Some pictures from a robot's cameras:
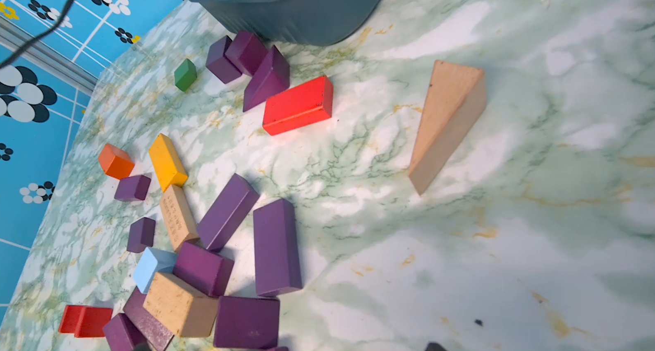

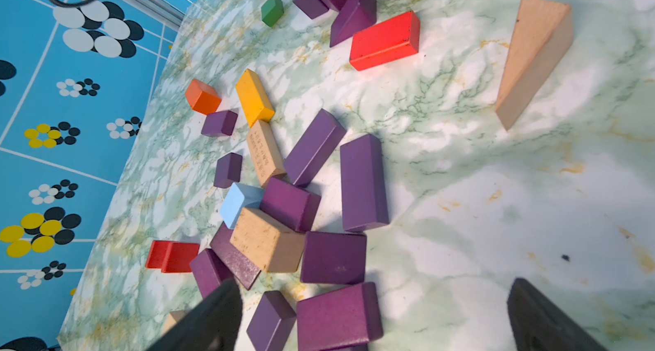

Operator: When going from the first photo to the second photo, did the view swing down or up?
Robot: down
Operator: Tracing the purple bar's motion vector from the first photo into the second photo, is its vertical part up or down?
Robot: up
